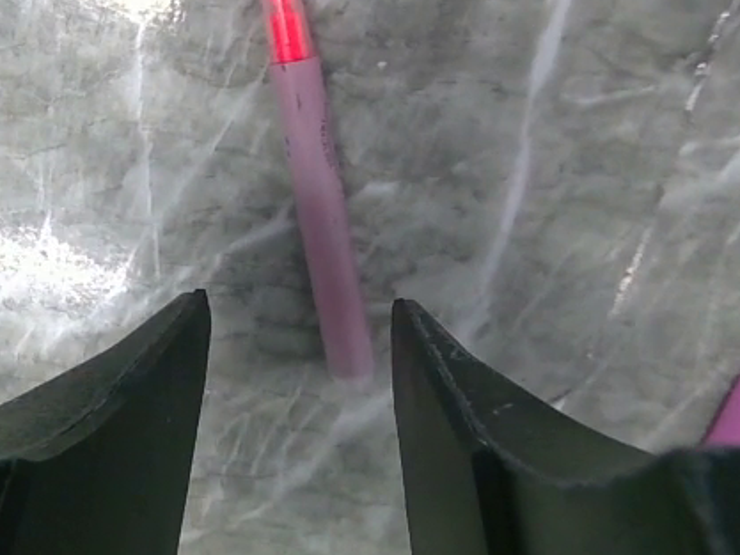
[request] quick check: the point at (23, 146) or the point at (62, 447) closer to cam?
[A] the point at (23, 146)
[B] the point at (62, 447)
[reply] B
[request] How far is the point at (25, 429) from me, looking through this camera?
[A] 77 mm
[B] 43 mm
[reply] A
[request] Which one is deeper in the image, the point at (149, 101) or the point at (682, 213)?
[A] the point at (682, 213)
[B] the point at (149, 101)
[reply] A
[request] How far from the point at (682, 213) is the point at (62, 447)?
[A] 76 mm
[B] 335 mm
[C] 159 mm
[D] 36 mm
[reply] C
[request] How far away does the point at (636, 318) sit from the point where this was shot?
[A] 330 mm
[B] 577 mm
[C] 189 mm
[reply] C
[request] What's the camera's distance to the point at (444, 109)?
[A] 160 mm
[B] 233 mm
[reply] A
